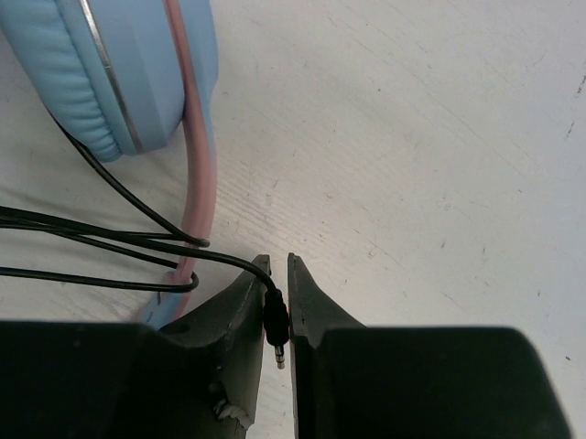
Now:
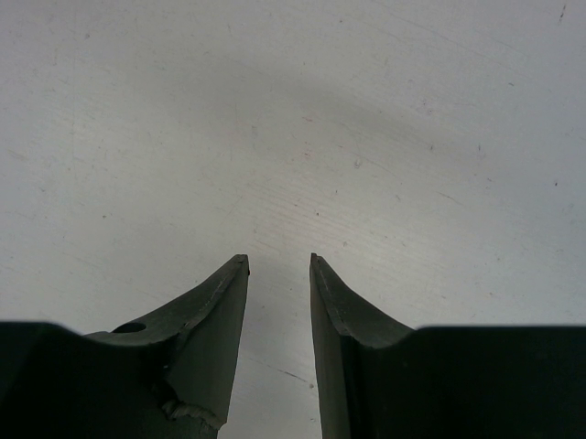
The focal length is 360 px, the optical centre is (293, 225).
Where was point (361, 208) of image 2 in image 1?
[367, 301]
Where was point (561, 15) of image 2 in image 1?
[568, 131]
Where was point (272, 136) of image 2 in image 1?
[287, 209]
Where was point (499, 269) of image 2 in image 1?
hidden
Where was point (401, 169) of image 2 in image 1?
[412, 264]
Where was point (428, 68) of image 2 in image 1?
[453, 160]
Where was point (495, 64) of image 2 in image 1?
[511, 168]
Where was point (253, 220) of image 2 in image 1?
hidden
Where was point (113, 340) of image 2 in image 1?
on the gripper
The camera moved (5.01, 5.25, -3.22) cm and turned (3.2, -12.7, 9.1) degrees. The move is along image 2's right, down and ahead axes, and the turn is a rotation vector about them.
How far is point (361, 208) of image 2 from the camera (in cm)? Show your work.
Match in image 1: (367, 301)
Lens distortion: small
Corrected for the turn = (367, 301) rotated by (-3.2, 12.7, -9.1) degrees = (471, 309)
Parallax in x = 471 - 361 = 110 px
Pixels from centre = 471 - 293 = 178 px
Depth = (focal length × move right - pixels from centre × move ahead) / parallax = (360 × 5.01 - 178 × (-3.22)) / 110 = (1803.6 - (-573.16)) / 110 = 2376.76 / 110 = 21.6 cm
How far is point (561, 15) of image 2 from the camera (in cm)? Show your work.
Match in image 1: (568, 131)
Lens distortion: small
Corrected for the turn = (568, 131) rotated by (-3.2, 12.7, -9.1) degrees = (692, 76)
Parallax in x = 692 - 561 = 131 px
Pixels from centre = 692 - 293 = 399 px
Depth = (focal length × move right - pixels from centre × move ahead) / parallax = (360 × 5.01 - 399 × (-3.22)) / 131 = (1803.6 - (-1284.78)) / 131 = 3088.38 / 131 = 23.6 cm
